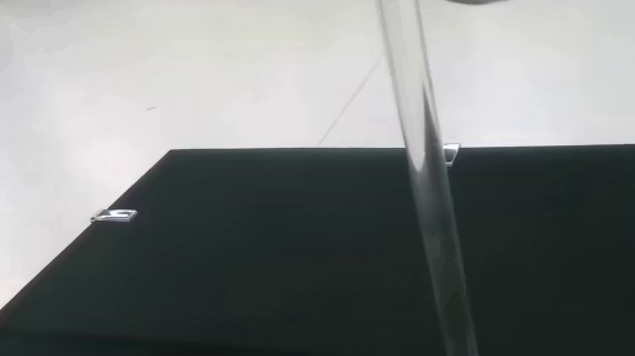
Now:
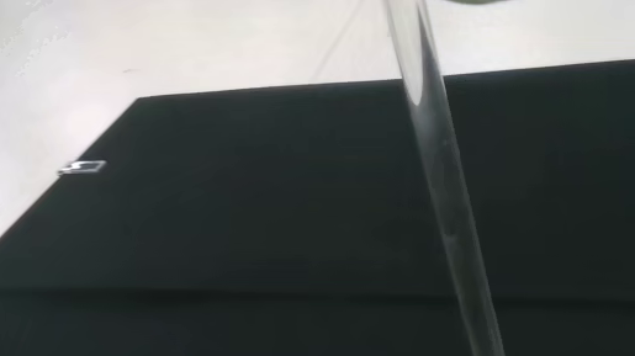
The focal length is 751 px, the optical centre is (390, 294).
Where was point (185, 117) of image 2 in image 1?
[214, 172]
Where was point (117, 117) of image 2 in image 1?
[149, 168]
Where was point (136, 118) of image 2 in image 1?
[167, 170]
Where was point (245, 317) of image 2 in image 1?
out of view
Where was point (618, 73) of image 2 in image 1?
[631, 155]
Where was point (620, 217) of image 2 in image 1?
[631, 297]
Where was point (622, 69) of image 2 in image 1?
out of view
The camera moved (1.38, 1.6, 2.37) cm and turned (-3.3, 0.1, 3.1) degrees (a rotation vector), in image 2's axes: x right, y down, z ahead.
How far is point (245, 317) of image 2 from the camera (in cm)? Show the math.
Match in image 1: out of view, so can't triangulate
Depth ~ 53.6 cm
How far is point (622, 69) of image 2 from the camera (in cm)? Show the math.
Match in image 1: out of view, so can't triangulate
Depth ~ 71.7 cm
